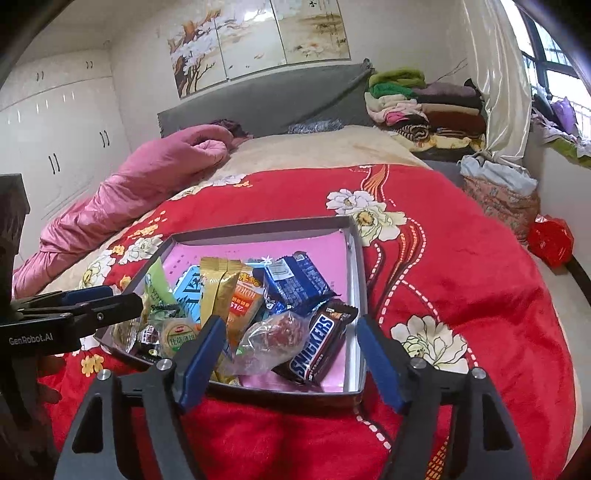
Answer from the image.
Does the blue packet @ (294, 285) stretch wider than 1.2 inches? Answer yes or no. yes
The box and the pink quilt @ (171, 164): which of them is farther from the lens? the pink quilt
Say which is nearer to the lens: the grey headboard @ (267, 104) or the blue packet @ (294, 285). the blue packet
